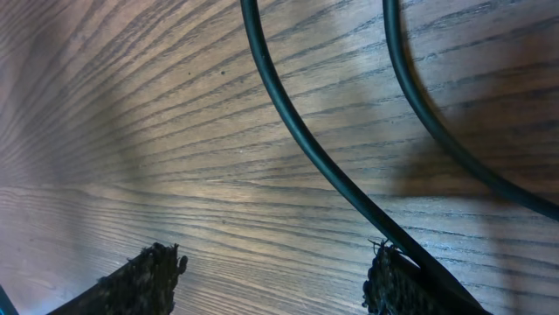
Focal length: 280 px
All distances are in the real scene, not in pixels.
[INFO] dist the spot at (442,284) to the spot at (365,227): 6 cm
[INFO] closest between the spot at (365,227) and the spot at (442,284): the spot at (442,284)
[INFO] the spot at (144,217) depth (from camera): 22 cm
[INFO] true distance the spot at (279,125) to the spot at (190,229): 11 cm
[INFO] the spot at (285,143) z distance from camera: 13 cm
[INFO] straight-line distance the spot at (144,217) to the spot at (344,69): 19 cm
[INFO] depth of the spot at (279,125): 13 cm
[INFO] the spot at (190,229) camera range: 19 cm
